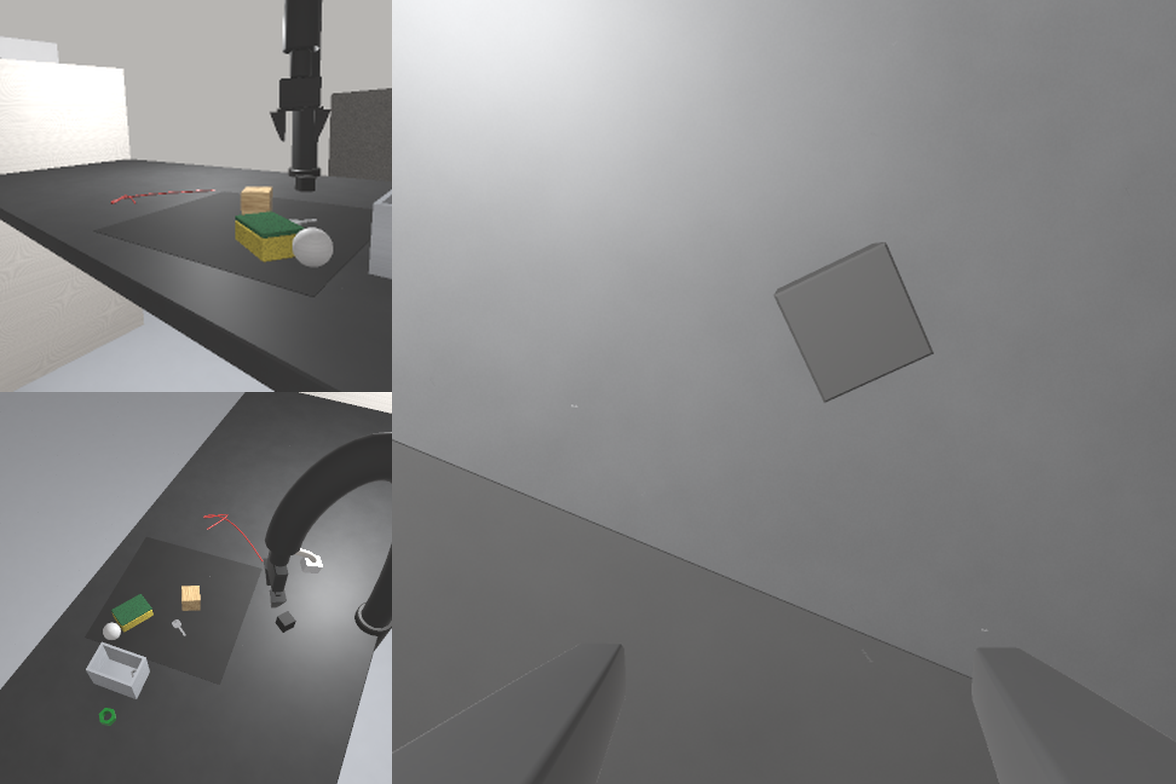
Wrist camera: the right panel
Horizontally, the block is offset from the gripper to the right.
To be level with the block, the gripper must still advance 8.2 centimetres.
